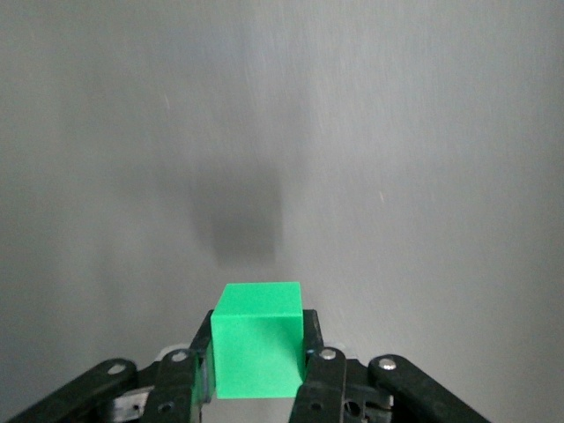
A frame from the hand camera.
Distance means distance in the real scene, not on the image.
Q1. How far is the spot at pixel <346, 107> away from the spot at pixel <276, 232>? Reply in plain English.
A1. I get 8.3cm.

Q2. Camera distance of the spot at pixel <278, 243>? Reply in plain English.
A2. 20.6cm from the camera.

Q3. how far is it the spot at pixel <278, 243> to the spot at pixel <74, 72>
Reply in plain English.
A3. Estimated: 14.9cm.

Q4. For the log: distance between the spot at pixel <196, 96> and the spot at pixel <74, 291>? Reply in plain English.
A4. Looks like 13.8cm.

Q5. How far off is the spot at pixel <196, 96> from whoever took this picture? Reply in plain English.
A5. It's 19.2cm away.

Q6. How far from the camera would you say the spot at pixel <276, 232> is? Reply in plain English.
A6. I'd estimate 20.5cm.

Q7. Let me know the depth of the spot at pixel <346, 107>. Reply in plain English.
A7. Maybe 19.5cm.

Q8. Along the viewing direction, how far away is the spot at pixel <74, 291>? Reply in plain English.
A8. That's 20.6cm.

